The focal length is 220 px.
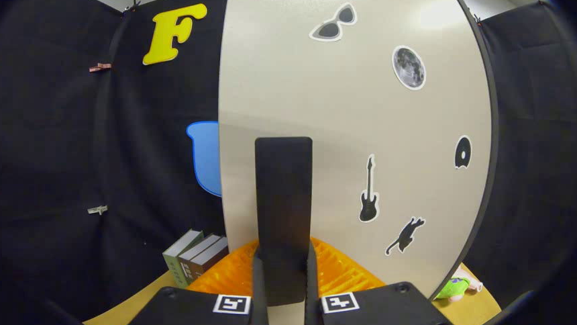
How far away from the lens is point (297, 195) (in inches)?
4.57

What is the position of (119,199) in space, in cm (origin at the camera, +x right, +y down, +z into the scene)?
(-57.9, 16.3, 58.4)

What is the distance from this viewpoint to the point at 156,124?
1.944ft

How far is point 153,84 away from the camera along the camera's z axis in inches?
22.73

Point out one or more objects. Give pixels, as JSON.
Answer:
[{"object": "orange ridged mat", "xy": [338, 273]}, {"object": "wooden table", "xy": [134, 311]}, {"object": "green plush toy", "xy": [455, 287]}, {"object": "white cabinet door", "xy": [347, 115]}]

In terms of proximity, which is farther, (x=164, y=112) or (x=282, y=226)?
(x=164, y=112)

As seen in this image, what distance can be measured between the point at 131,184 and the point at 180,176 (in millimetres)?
199

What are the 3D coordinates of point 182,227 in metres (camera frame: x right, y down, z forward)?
(-0.335, 0.244, 0.618)

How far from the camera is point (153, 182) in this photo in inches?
23.39

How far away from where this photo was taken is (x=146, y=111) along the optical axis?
585 millimetres

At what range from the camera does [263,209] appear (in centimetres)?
11.4

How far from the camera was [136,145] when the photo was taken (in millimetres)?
577

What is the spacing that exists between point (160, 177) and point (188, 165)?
0.10 metres

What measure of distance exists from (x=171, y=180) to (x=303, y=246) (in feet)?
2.00

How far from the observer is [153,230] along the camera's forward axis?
61.8cm

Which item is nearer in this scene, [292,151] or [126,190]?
[292,151]

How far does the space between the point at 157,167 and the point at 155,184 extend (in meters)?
0.06
